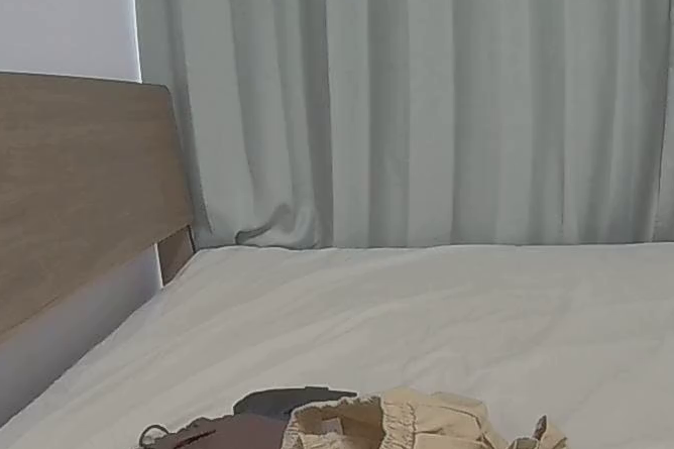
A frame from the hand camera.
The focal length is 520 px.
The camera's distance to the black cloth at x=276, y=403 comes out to 60.9 cm.
